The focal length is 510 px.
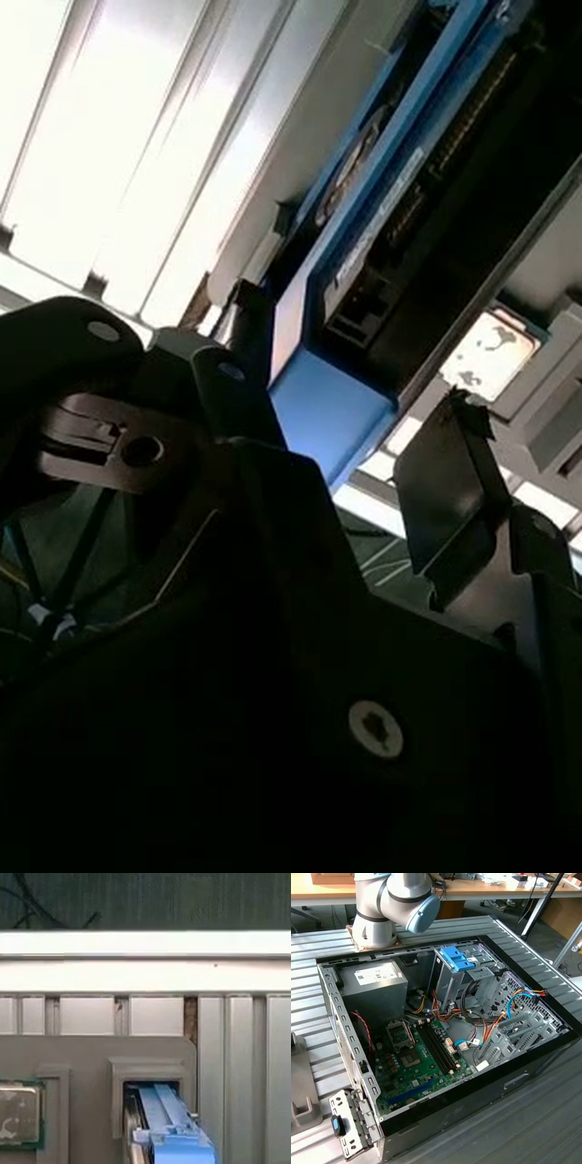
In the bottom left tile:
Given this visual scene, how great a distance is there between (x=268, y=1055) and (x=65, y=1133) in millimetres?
124

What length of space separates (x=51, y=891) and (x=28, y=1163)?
90.9 cm

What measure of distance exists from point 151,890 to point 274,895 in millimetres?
277

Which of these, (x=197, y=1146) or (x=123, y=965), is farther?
(x=123, y=965)

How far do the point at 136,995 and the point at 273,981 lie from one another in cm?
8.0

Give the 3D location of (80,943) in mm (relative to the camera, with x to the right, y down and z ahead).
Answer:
(-37, -43, 287)

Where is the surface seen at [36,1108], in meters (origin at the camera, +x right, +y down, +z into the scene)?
(-0.058, 0.048, 0.268)

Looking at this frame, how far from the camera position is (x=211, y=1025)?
0.293 metres

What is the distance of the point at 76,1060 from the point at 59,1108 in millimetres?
28

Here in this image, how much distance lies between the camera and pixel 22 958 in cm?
28.6

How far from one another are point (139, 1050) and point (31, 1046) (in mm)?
61

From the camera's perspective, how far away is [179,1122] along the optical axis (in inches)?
6.68

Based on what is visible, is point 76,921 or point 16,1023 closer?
point 16,1023

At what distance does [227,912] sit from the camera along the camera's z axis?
112.8cm

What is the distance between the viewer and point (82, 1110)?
28.1 cm

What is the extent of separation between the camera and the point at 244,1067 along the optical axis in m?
0.295

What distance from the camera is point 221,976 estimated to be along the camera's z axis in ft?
0.961

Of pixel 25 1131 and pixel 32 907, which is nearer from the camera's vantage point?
pixel 25 1131

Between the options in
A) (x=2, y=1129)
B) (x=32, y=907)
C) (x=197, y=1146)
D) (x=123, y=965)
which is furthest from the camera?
(x=32, y=907)

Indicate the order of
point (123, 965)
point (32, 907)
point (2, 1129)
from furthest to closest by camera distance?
point (32, 907) → point (123, 965) → point (2, 1129)

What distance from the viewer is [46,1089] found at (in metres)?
0.272

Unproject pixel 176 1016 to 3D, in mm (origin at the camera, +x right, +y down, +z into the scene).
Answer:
(18, -1, 292)

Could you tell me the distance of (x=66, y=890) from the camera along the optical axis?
110.4cm
